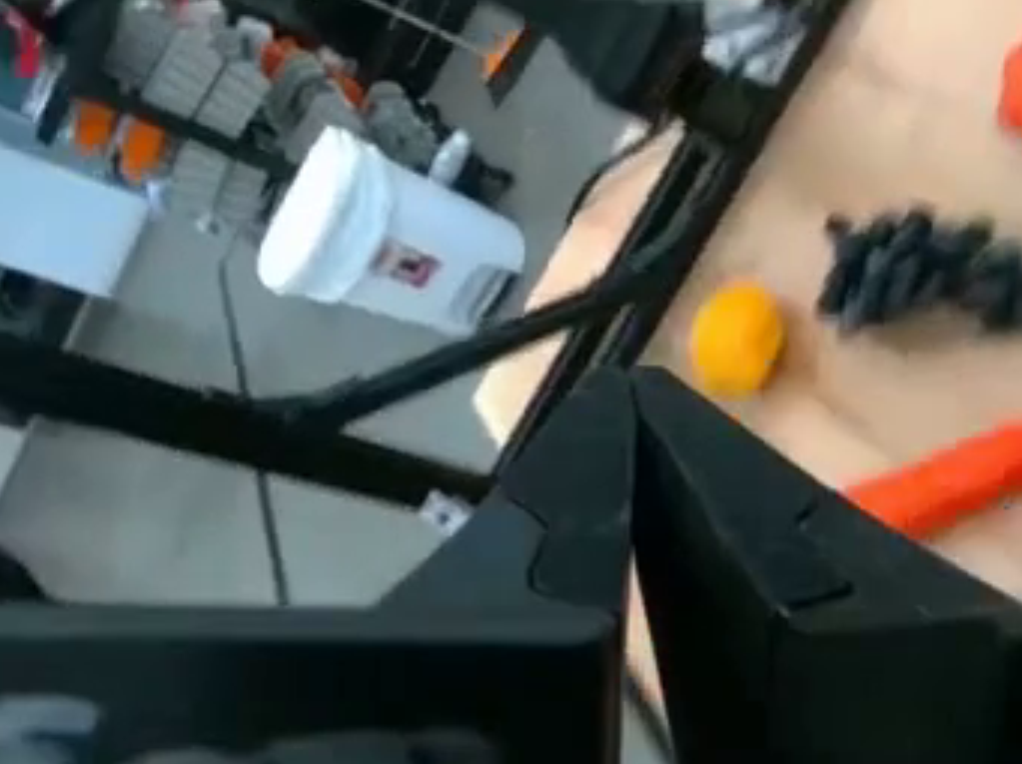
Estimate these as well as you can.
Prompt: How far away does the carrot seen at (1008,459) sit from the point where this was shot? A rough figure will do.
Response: The carrot seen at (1008,459) lies at roughly 47 cm from the camera.

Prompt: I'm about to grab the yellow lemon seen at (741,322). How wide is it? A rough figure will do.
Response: A gripper closing on the yellow lemon seen at (741,322) needs an opening of about 6 cm.

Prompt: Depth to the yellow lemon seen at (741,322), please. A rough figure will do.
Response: The picture puts the yellow lemon seen at (741,322) at a depth of 62 cm.

